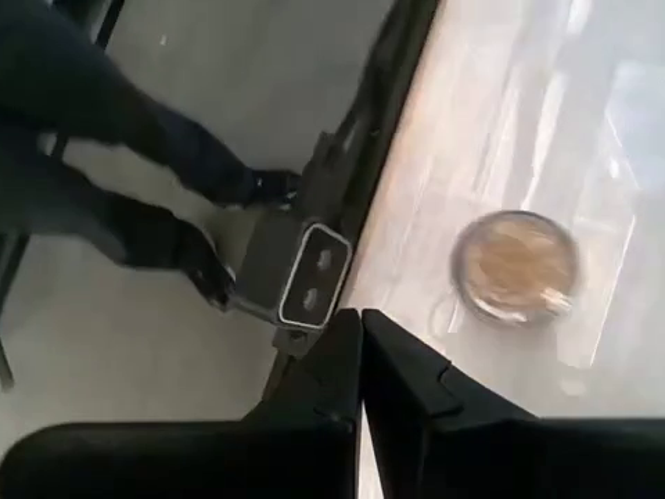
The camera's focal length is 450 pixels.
How much is the distance from pixel x=586, y=233 to the cork-topped jar @ x=517, y=266, in mm?
A straight line from pixel x=586, y=233 to the cork-topped jar @ x=517, y=266 would be 69 millimetres long.

Out of the cork-topped jar @ x=517, y=266 and pixel x=586, y=233, which is closer in?
In the comparison between the cork-topped jar @ x=517, y=266 and pixel x=586, y=233, the closer to the camera is the cork-topped jar @ x=517, y=266.

Measure pixel x=298, y=223 to pixel x=406, y=69, straight line. [mm]
The straight-line distance between pixel x=298, y=223 and pixel x=406, y=69 is 112 millimetres.

which one closer to camera, pixel x=513, y=209 or pixel x=251, y=46?
The nearer to the camera, of pixel x=513, y=209 and pixel x=251, y=46, is pixel x=513, y=209.

Can you tell how far pixel x=655, y=146 is from the camera, in mm?
The camera sees pixel x=655, y=146 at a depth of 189 millimetres.

